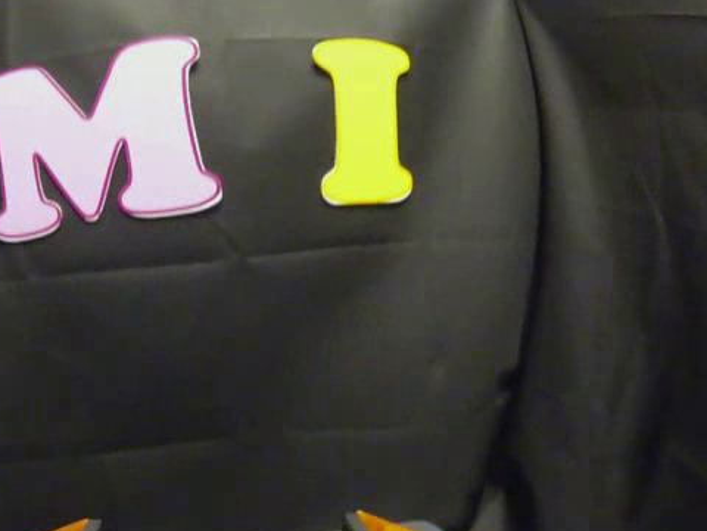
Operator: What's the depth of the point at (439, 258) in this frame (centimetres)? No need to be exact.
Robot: 81
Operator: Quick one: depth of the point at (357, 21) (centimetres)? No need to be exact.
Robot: 68
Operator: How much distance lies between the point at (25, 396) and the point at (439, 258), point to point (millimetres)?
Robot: 747
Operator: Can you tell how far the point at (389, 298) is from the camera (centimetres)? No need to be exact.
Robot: 79
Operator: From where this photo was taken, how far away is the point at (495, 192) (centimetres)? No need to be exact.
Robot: 82
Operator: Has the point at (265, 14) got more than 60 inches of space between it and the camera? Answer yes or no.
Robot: no
